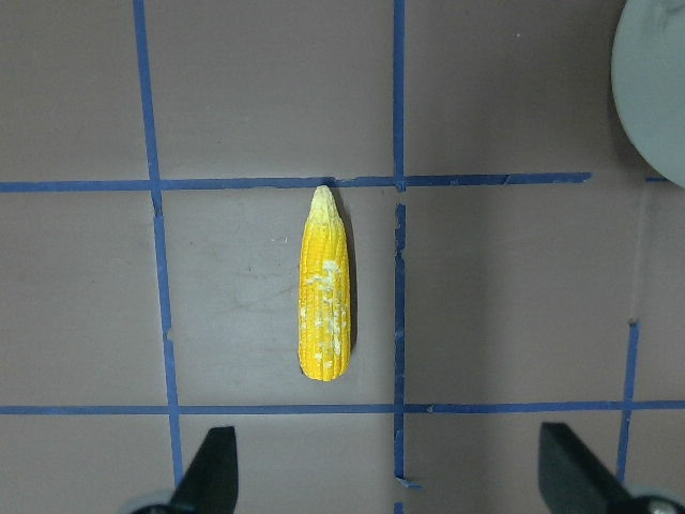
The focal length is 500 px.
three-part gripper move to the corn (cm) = 3 to the left, 2 up and 30 forward
